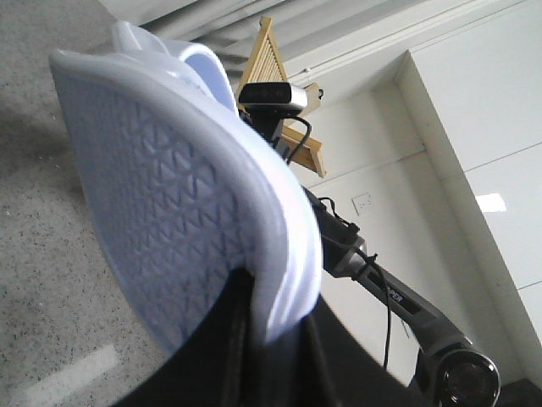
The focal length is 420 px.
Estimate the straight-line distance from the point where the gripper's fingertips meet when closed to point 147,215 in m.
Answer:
0.048

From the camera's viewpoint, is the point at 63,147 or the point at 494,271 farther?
the point at 494,271

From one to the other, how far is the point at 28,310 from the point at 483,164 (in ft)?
4.745

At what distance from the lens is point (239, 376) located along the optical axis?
2.79 inches

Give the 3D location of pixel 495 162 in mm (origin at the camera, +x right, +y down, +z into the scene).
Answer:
(760, -82, 1429)

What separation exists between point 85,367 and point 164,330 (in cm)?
27.7

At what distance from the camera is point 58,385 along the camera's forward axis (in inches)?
12.83

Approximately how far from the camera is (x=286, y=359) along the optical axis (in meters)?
0.087

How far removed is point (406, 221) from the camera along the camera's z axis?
71.37 inches

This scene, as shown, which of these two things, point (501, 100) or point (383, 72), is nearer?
point (501, 100)

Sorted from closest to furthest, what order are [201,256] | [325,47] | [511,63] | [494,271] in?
[201,256] < [325,47] < [511,63] < [494,271]

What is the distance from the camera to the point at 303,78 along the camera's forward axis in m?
1.420

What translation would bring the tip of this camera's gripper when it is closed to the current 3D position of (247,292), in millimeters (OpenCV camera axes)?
(-5, -8, -18)

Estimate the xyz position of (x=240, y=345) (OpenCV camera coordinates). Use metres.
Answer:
(-0.006, 0.030, 0.080)

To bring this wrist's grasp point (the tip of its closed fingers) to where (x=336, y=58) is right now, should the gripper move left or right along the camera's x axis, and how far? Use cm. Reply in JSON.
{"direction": "right", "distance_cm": 21.7}

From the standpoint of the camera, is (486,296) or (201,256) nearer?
(201,256)

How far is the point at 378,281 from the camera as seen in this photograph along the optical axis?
1.533 ft

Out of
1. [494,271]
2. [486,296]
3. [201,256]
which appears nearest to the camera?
[201,256]

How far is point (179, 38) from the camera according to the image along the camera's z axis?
3.298ft

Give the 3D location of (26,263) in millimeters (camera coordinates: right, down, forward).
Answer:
(-198, 62, 341)

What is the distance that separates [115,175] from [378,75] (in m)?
1.653

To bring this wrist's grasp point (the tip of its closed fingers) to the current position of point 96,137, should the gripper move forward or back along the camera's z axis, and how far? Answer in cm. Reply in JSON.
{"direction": "forward", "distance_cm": 2.4}

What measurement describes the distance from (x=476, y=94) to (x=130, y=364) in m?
1.413

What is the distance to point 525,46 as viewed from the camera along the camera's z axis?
1.421 meters

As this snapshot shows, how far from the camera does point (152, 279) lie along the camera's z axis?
0.452 feet

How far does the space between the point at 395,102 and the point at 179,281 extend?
1.835 metres

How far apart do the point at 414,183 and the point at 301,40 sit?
90.4cm
